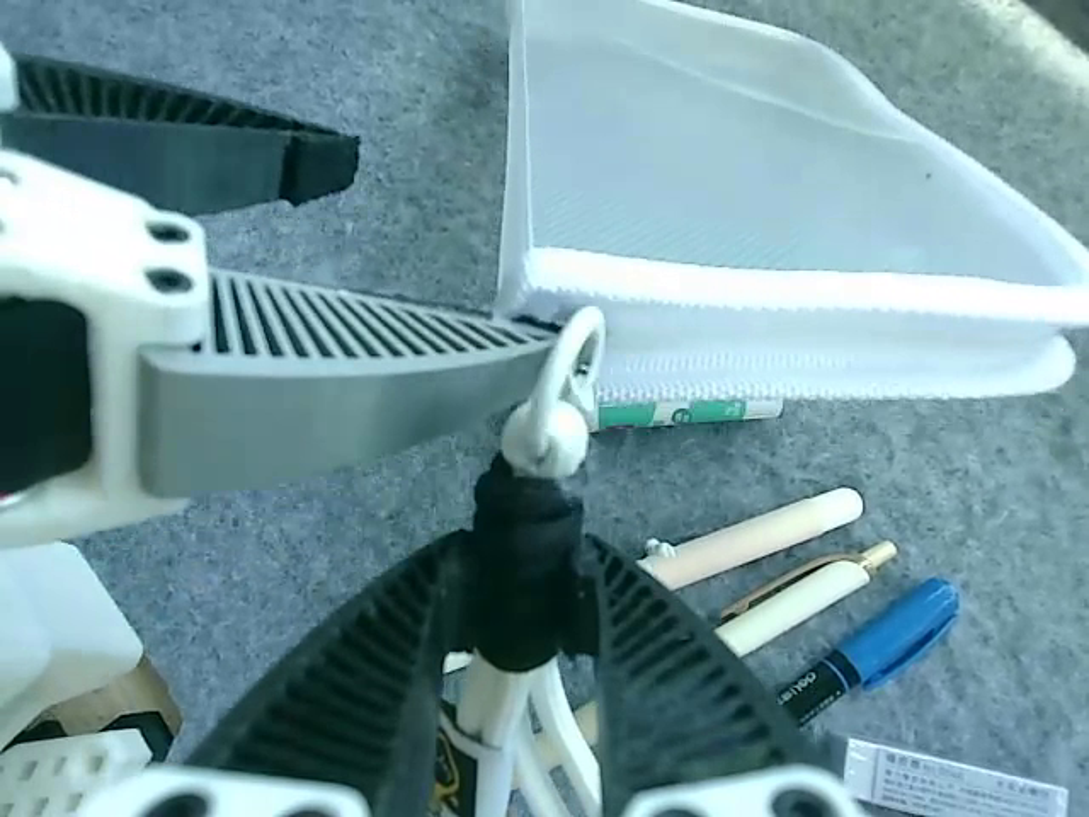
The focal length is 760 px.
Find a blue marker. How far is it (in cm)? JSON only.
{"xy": [921, 617], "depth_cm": 22.4}
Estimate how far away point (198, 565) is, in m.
0.235
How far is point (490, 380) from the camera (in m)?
0.111
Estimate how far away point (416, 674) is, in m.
0.095
